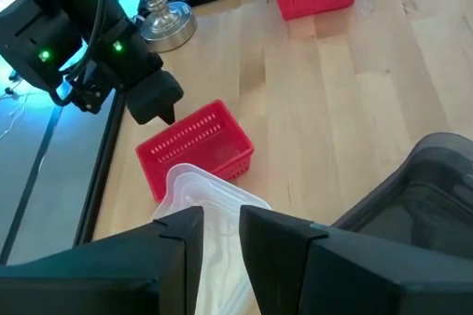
gripper tip distance to the red basket at pixel (204, 141) (inches) = 16
